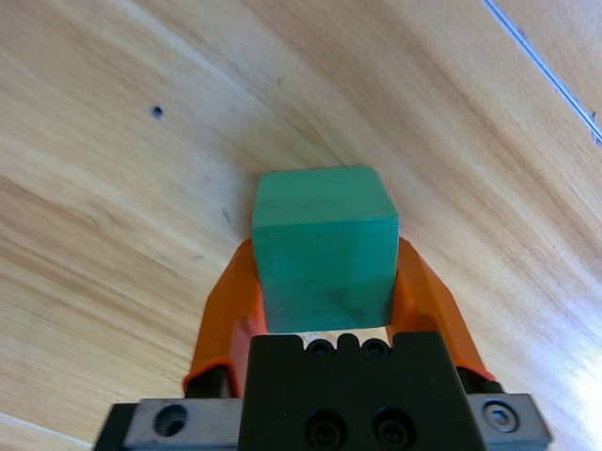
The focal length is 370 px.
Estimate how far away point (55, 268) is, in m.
0.153
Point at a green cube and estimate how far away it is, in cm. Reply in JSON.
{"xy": [324, 246], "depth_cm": 10.1}
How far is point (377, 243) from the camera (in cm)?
10.1
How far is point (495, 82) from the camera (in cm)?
12.2
